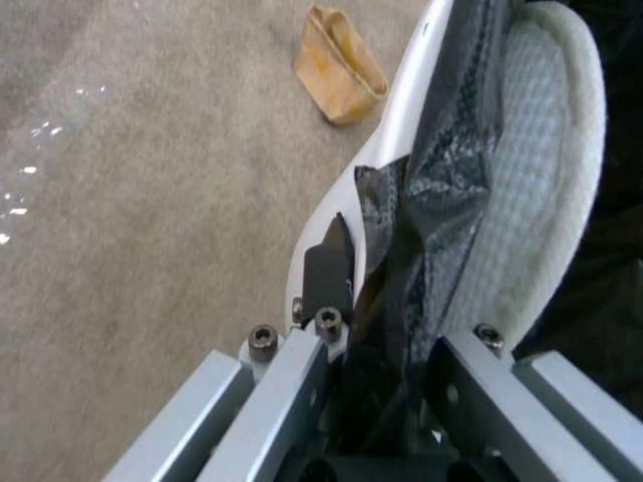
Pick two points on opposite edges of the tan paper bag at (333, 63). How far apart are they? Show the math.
True span ≈ 12.2 cm
Endpoints: (303, 83), (364, 44)
Apparent span = √((364 − 303)² + (83 − 44)²) = 72 px
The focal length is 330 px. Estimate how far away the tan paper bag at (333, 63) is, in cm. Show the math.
Depth = focal length × true span / apparent span = 330 × 12.2 / 72 = 55.9 cm
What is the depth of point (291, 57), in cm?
60.0
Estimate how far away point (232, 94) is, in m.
0.516
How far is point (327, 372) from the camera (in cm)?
9.4
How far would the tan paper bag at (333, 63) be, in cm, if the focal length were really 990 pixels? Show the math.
Depth = focal length × true span / apparent span = 990 × 12.2 / 72 = 167.8 cm
